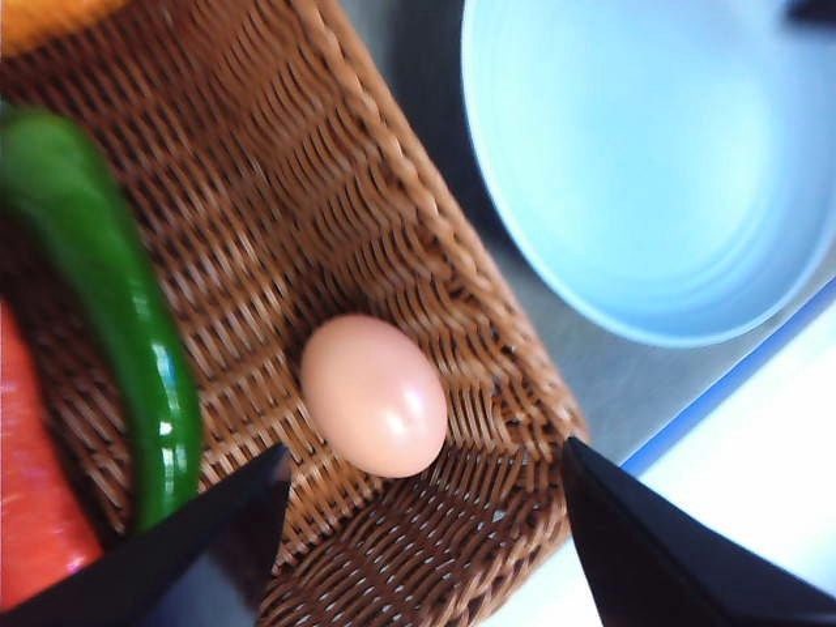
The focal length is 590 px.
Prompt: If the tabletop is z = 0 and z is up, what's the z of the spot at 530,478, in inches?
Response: 2.1

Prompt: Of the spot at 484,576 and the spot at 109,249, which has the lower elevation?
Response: spot at 109,249

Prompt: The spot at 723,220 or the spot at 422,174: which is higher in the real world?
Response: spot at 422,174

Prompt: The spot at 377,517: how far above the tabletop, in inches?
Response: 0.6

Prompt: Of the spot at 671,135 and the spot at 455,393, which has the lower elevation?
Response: spot at 671,135

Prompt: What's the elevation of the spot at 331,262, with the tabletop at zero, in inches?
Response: 0.6

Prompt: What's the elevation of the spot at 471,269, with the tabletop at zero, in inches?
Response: 2.4

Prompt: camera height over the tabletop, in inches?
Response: 9.2

